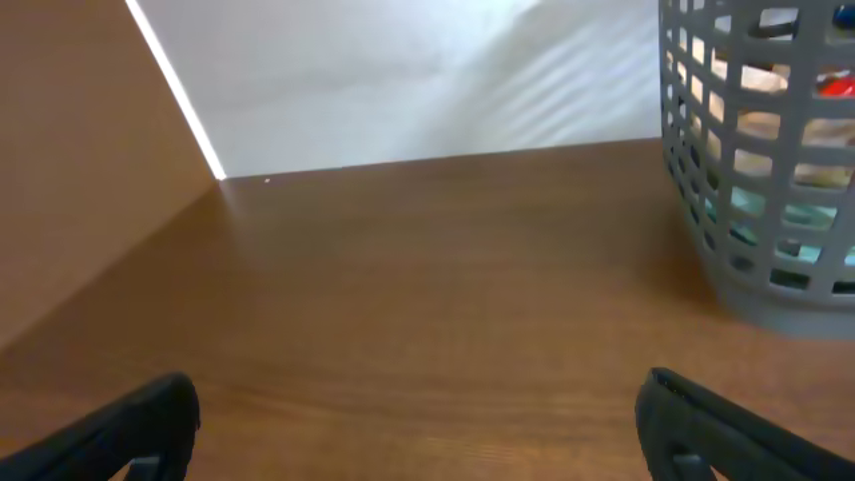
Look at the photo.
In image terms, is the large dark grey plastic basket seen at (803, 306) left of the end effector? Answer in JSON.
Answer:
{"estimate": false}
100mm forward along the gripper axis — would that still leave it short of the large dark grey plastic basket? Answer in JSON.
Answer:
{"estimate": true}
